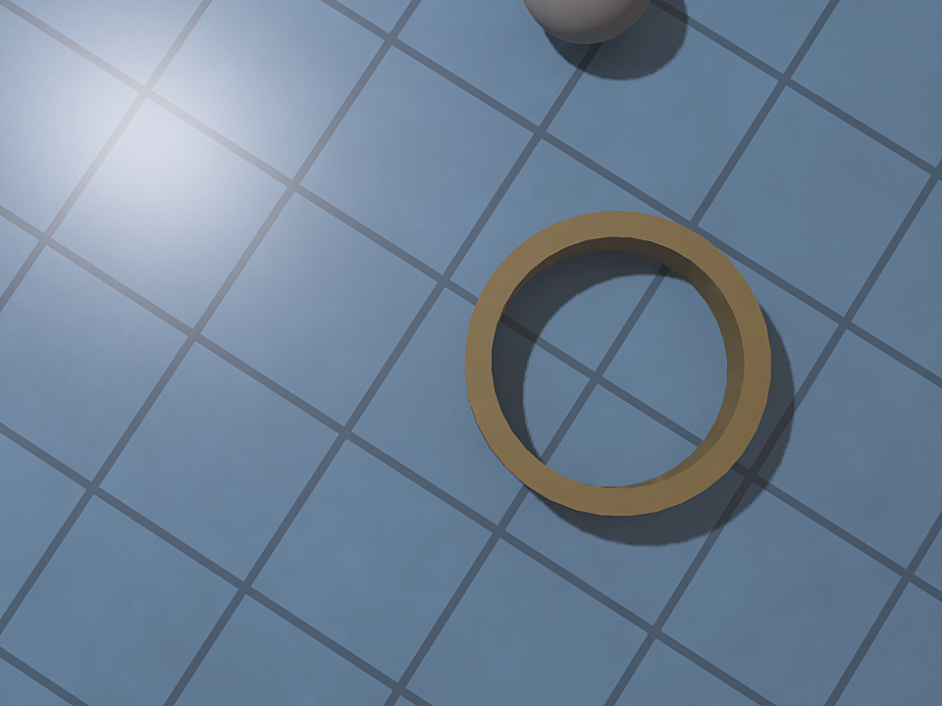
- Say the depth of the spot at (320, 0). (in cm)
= 38.8
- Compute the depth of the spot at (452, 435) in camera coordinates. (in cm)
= 37.5
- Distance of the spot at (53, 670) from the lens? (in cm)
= 36.9
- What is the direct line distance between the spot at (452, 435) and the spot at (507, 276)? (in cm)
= 5.6
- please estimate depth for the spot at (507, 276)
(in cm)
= 35.6
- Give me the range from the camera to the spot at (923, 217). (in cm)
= 38.1
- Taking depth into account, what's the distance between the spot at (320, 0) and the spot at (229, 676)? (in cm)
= 22.0
